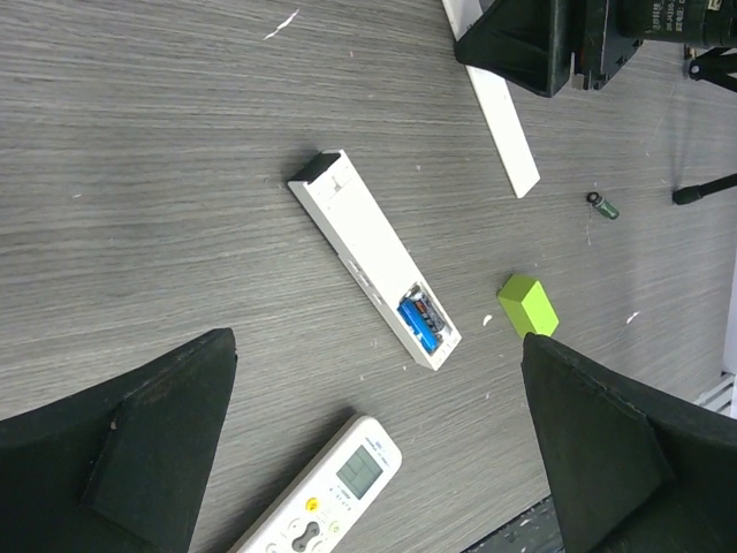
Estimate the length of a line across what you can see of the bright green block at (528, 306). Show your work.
True size ≈ 3.4 cm
Endpoints: (508, 318), (547, 296)
Size in the image = √((547 - 508)² + (318 - 296)²) = 45 px
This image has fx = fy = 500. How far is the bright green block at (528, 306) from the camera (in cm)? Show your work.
Depth = focal length · true size / size in the image = 500 · 3.4 / 45 = 37.8 cm
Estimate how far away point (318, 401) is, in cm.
29.5
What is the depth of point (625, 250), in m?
0.495
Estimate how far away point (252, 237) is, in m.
0.256
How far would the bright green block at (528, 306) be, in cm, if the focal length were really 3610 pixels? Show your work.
Depth = focal length · true size / size in the image = 3610 · 3.4 / 45 = 272.8 cm
